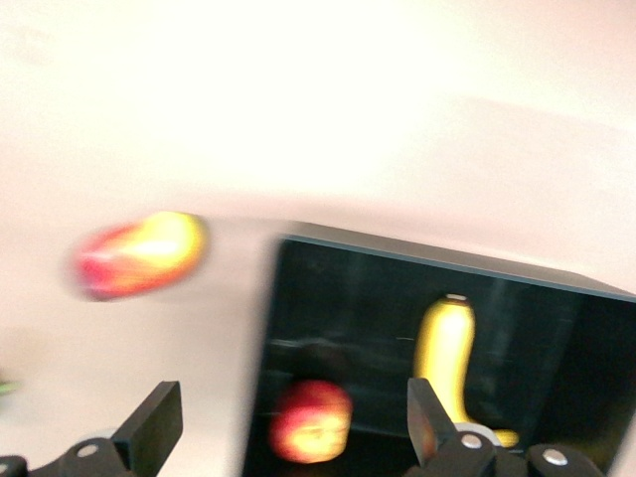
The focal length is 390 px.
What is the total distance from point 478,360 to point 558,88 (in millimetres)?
277

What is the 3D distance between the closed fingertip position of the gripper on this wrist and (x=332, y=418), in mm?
235

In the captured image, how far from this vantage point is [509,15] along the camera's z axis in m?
0.33

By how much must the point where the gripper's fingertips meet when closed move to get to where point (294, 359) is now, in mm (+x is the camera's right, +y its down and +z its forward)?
(-18, 63, 249)

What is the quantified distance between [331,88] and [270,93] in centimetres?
5.5

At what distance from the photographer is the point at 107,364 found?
1.363ft

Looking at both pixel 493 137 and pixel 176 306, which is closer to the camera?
pixel 493 137

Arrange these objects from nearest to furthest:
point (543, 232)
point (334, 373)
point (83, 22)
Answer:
point (83, 22) → point (543, 232) → point (334, 373)

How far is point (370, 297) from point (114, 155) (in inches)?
11.12

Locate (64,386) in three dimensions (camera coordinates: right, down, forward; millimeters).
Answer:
(-285, 159, 422)

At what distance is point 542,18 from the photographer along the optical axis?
0.33 meters

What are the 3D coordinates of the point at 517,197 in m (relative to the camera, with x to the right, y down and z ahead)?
(0.188, -0.044, 0.367)

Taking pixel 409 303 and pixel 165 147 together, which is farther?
pixel 409 303

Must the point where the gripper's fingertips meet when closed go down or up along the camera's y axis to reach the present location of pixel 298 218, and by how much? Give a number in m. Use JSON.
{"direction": "up", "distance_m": 0.086}

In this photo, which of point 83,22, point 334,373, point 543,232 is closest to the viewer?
point 83,22

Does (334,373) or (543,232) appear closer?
(543,232)

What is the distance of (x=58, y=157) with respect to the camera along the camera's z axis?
35.9 cm

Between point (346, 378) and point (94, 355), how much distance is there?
0.27 metres

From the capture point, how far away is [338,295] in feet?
1.29

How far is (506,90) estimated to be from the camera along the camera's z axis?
1.125ft

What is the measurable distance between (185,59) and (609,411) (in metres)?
0.49

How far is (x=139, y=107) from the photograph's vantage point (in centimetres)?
34.9

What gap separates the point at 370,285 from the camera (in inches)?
15.39

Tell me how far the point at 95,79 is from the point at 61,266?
0.19 m

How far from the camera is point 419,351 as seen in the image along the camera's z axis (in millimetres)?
411

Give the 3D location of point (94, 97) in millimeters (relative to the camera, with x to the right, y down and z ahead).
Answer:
(-205, -132, 347)

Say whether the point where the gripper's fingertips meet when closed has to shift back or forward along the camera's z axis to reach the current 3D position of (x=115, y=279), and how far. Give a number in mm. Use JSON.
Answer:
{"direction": "forward", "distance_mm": 167}
